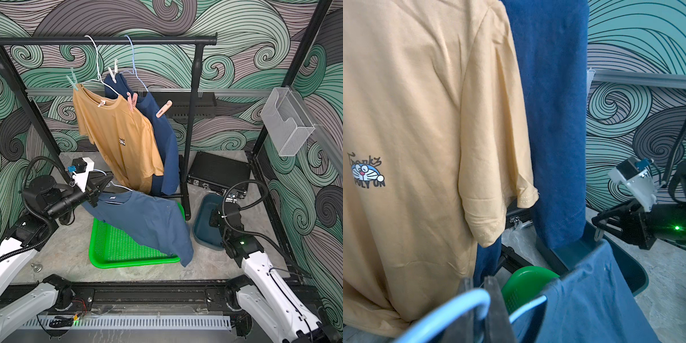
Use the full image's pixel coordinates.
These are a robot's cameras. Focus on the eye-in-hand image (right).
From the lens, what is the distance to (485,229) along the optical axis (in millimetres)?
231

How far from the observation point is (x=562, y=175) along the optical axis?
251 mm

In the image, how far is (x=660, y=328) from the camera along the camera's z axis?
0.462 meters

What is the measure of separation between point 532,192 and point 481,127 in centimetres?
10.5

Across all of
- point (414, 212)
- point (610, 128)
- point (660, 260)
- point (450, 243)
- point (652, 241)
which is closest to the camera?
point (414, 212)

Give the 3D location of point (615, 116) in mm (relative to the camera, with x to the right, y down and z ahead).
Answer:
(327, -173, 734)

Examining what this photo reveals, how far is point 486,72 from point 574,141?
0.122 metres

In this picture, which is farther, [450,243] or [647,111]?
[647,111]

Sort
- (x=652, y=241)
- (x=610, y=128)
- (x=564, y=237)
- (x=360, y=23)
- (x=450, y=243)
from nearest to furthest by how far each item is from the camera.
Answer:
(x=360, y=23) → (x=450, y=243) → (x=564, y=237) → (x=652, y=241) → (x=610, y=128)

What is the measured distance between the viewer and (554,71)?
21.6cm

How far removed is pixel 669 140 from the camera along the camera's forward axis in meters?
0.685

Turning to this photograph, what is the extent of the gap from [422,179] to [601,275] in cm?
19.7

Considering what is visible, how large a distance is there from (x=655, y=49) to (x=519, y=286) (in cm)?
69.2

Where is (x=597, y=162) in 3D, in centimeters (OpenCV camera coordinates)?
(30.5, -2.9, 81.5)

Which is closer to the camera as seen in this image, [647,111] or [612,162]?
[647,111]

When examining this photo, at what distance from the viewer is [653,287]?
1.766 ft

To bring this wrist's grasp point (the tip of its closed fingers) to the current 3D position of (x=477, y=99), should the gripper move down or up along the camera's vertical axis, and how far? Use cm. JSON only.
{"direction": "up", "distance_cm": 11.3}

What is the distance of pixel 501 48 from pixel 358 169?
0.181 meters

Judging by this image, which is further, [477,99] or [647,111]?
[647,111]

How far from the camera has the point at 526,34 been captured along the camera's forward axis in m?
0.200

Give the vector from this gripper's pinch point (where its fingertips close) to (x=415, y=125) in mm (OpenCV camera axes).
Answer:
(-77, -94, 81)

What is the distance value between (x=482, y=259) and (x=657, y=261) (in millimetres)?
515

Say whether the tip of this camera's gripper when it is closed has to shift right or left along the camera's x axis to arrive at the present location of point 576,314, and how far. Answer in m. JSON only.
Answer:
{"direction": "right", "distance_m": 0.071}

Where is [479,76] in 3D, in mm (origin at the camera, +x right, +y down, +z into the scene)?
(-32, -77, 167)

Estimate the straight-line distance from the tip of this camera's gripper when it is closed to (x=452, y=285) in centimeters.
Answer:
25.2

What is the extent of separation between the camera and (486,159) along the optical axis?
196 millimetres

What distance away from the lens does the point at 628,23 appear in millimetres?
639
